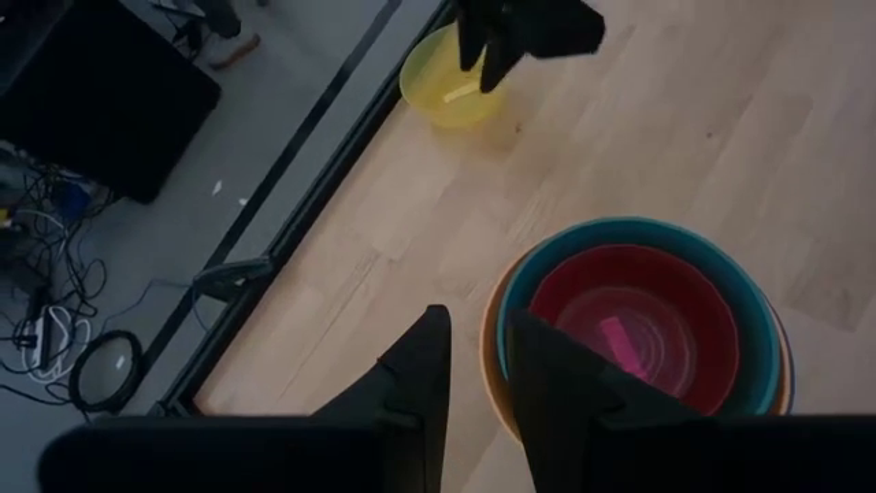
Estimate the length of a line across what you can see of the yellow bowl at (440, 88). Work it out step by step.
Physical size ≈ 11.3 cm
Edge pixels: (416, 46), (480, 120)
Apparent size = √((480 - 416)² + (120 - 46)²) = 98 px
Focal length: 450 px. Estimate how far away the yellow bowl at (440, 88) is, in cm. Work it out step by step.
Depth = focal length × physical size / apparent size = 450 × 11.3 / 98 = 51.9 cm
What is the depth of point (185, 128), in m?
1.883
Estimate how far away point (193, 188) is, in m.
1.801
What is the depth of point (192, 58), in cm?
219.4
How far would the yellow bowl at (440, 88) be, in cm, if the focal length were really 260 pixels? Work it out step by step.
Depth = focal length × physical size / apparent size = 260 × 11.3 / 98 = 30.0 cm
